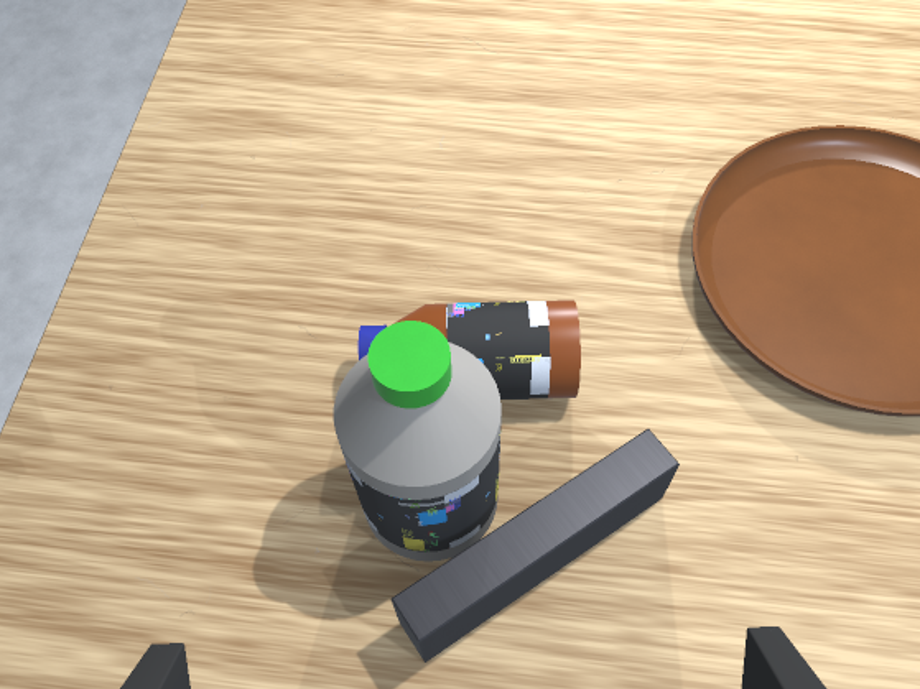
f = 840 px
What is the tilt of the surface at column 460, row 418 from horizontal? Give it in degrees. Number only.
52
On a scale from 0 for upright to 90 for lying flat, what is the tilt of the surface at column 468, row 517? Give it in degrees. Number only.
0
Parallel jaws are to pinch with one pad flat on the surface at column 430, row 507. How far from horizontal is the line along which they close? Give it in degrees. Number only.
0
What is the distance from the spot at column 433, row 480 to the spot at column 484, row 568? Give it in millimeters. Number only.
59
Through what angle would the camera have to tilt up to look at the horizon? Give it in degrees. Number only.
58
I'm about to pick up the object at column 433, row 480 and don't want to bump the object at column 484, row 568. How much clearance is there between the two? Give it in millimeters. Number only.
11
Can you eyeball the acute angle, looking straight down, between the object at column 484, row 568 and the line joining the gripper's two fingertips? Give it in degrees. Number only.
33
